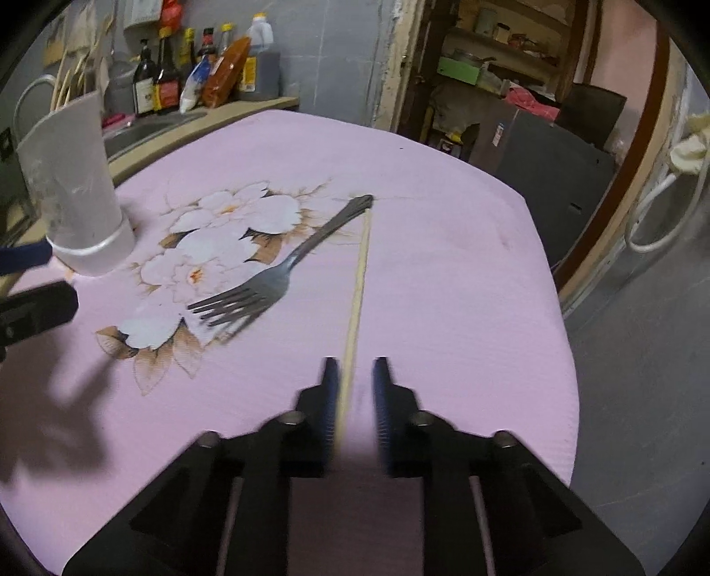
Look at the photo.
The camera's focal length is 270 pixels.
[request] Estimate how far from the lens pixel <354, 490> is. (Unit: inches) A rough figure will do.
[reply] 4
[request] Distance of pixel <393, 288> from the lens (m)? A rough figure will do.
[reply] 0.17
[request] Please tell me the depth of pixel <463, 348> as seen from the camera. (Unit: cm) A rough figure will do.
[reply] 14
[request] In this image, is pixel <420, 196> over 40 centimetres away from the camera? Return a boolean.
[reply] false
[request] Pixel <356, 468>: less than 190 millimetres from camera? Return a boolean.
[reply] true
